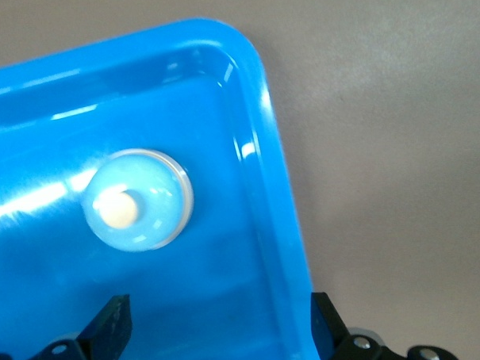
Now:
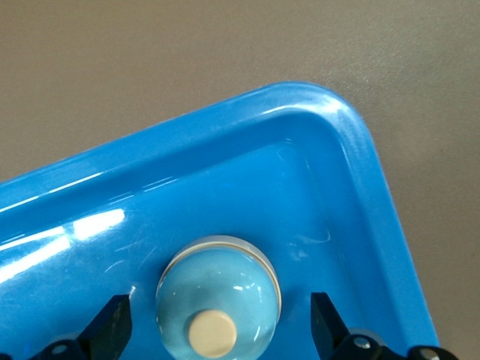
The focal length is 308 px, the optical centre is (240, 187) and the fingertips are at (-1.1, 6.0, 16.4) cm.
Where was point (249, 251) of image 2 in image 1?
[164, 160]
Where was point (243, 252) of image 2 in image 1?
[159, 159]
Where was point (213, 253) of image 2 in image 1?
[133, 155]
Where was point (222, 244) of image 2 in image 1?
[145, 153]
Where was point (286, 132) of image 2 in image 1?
[204, 66]
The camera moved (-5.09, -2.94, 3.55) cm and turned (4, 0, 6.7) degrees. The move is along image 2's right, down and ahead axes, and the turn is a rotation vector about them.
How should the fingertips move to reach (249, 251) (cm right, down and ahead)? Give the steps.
In image 1: (164, 160)
Lens distortion: small
With the camera's turn undone = (164, 160) rotated by (-4, 0, -6.7) degrees = (163, 191)
Disparity in x = 163 - 249 = -86 px
Pixels from centre = 163 - 240 = -77 px
Depth = (focal length * move right - pixels from centre * move ahead) / disparity = (308 * (-5.09) - (-77) * 3.55) / (-86) = (-1567.72 - (-273.35)) / (-86) = -1294.37 / (-86) = 15.1 cm
Right of the camera = (x - centre x) * depth / focal length = (249 - 240) * 15.1 / 308 = 0.4 cm
Down from the camera = (y - centre y) * depth / focal length = (251 - 187) * 15.1 / 308 = 3.1 cm
Offset = (right, down, depth) - fingertips = (0.4, 3.1, 15.1) - (-1.1, 6.0, 16.4) = (1.5, -2.9, -1.3) cm
Between the fingers? no
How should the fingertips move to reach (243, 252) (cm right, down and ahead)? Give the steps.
In image 1: (159, 159)
Lens distortion: small
With the camera's turn undone = (159, 159) rotated by (-4, 0, -6.7) degrees = (158, 190)
Disparity in x = 158 - 243 = -85 px
Pixels from centre = 158 - 240 = -82 px
Depth = (focal length * move right - pixels from centre * move ahead) / disparity = (308 * (-5.09) - (-82) * 3.55) / (-85) = (-1567.72 - (-291.1)) / (-85) = -1276.62 / (-85) = 15.0 cm
Right of the camera = (x - centre x) * depth / focal length = (243 - 240) * 15.0 / 308 = 0.1 cm
Down from the camera = (y - centre y) * depth / focal length = (252 - 187) * 15.0 / 308 = 3.2 cm
Offset = (right, down, depth) - fingertips = (0.1, 3.2, 15.0) - (-1.1, 6.0, 16.4) = (1.2, -2.8, -1.4) cm
Between the fingers? no
